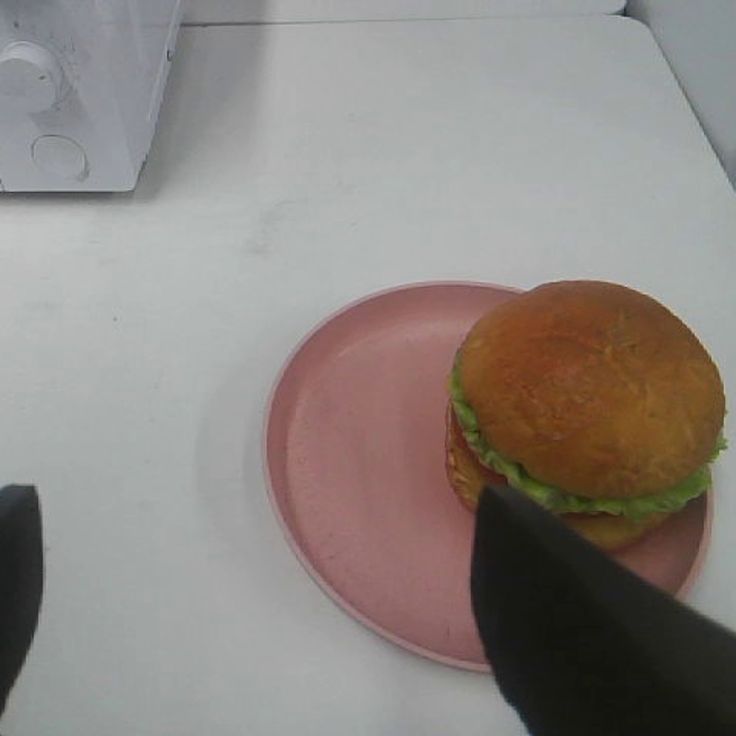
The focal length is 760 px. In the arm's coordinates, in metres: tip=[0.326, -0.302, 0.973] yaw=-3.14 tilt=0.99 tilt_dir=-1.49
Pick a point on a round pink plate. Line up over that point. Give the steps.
Round pink plate: at (359, 459)
Where the gripper would land: below the image
Error right in the image ≈ 0.029 m
Error up in the image ≈ 0.134 m
Image right, in the arm's axes = (cos(yaw), sin(yaw)) = (cos(-3.14), sin(-3.14)) = (-1.000, -0.002)
Image up, in the arm's axes = (-sin(yaw), cos(yaw)) = (0.002, -1.000)
Move = error right · image right + error up · image up = 0.029 · (-1.000, -0.002) + 0.134 · (0.002, -1.000) = (-0.029, -0.134) m
Goal = tip + move = (0.326, -0.302) + (-0.029, -0.134) = (0.297, -0.436) m
Distance to move = √((-0.029)² + (-0.134)²) = 0.137 m
Lined up already (within 0.02 m)? 0.137 ≥ 0.02, so no
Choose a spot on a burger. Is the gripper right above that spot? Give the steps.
Burger: at (583, 405)
Where the gripper would land: below the image
Error right in the image ≈ 0.114 m
Error up in the image ≈ 0.109 m
Image right, in the arm's axes = (cos(yaw), sin(yaw)) = (cos(-3.14), sin(-3.14)) = (-1.000, -0.002)
Image up, in the arm's axes = (-sin(yaw), cos(yaw)) = (0.002, -1.000)
Move = error right · image right + error up · image up = 0.114 · (-1.000, -0.002) + 0.109 · (0.002, -1.000) = (-0.114, -0.109) m
Goal = tip + move = (0.326, -0.302) + (-0.114, -0.109) = (0.212, -0.411) m
Distance to move = √((-0.114)² + (-0.109)²) = 0.158 m
Lined up (within 0.02 m)? 0.158 ≥ 0.02, so no
